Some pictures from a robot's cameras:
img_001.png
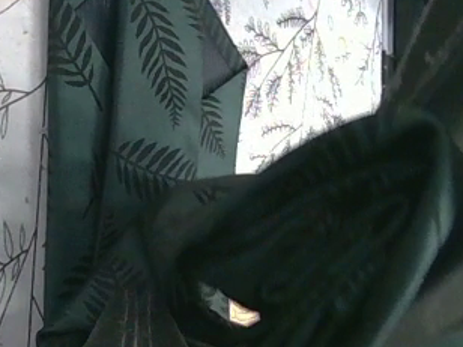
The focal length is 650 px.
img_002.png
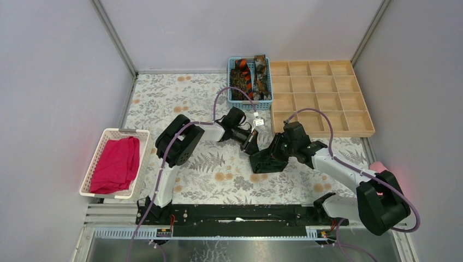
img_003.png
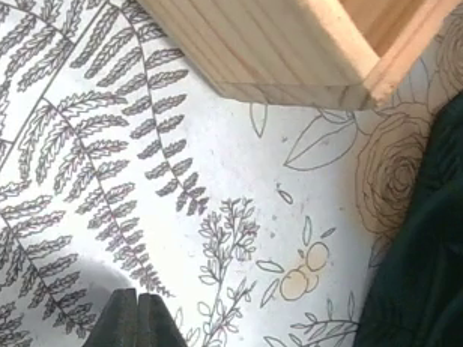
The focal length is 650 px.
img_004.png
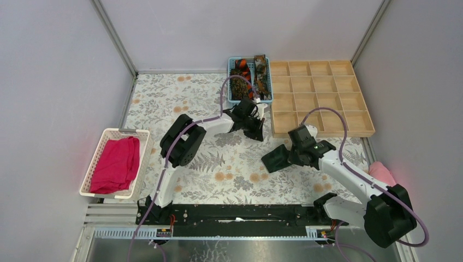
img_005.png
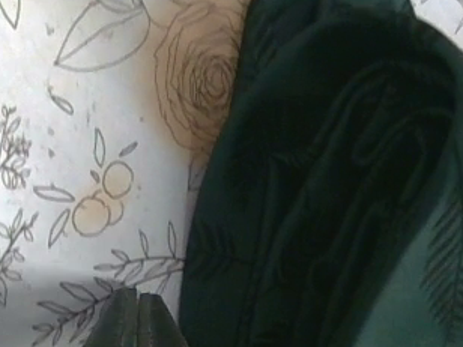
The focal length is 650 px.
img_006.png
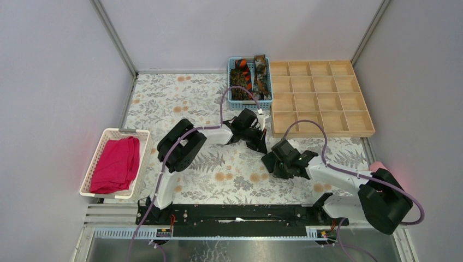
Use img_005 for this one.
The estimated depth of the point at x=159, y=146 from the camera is 15.3 cm.
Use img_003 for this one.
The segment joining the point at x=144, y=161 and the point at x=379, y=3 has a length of 5.9 cm.
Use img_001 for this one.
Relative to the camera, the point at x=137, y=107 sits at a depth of 17.3 cm.
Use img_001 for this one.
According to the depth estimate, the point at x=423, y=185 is 10.6 cm from the camera.
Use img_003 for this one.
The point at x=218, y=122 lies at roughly 15.9 cm from the camera.
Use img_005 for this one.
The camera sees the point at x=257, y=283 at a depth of 14.8 cm.
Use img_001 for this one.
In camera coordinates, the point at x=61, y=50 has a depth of 16.0 cm.
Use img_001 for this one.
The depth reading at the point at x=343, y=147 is 11.2 cm.
